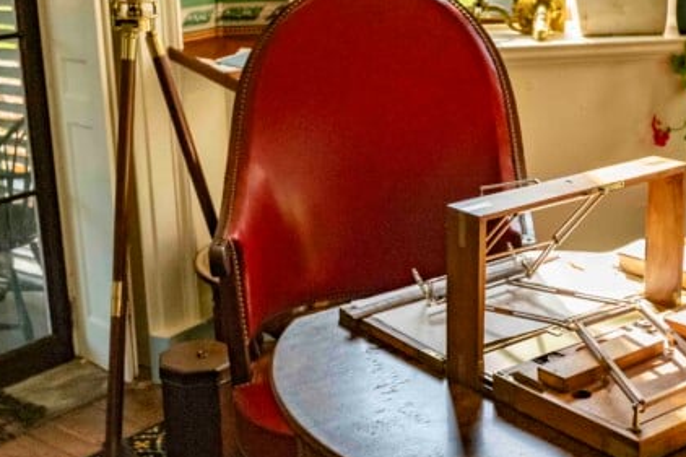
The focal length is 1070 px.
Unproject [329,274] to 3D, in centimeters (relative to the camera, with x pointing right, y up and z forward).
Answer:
(-3, -9, 224)

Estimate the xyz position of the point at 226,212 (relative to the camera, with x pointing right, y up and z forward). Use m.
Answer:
(-0.22, 0.03, 2.09)

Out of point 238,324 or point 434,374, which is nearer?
point 434,374

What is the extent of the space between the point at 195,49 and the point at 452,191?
108 cm

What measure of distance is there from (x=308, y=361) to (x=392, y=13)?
962mm

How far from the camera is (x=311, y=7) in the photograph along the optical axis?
220 centimetres

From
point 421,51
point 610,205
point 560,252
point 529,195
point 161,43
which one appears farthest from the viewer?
point 610,205

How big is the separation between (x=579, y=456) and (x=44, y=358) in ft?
7.40

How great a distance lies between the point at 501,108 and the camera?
2254 mm

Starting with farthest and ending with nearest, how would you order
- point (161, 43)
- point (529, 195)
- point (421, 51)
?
point (161, 43), point (421, 51), point (529, 195)

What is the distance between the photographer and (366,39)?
7.34 ft

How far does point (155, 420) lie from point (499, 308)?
5.13ft

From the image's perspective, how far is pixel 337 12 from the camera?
222 cm

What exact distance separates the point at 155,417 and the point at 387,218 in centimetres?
105

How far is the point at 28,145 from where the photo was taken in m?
3.05

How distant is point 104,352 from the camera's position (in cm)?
318

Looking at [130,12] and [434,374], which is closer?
[434,374]

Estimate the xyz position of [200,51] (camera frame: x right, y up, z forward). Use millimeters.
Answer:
(-398, 498, 3017)

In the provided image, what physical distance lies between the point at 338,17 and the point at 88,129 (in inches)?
40.1

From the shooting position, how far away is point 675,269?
62.3 inches

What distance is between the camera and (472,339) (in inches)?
54.9

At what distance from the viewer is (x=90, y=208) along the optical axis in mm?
3061

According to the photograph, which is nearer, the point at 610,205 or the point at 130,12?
the point at 130,12
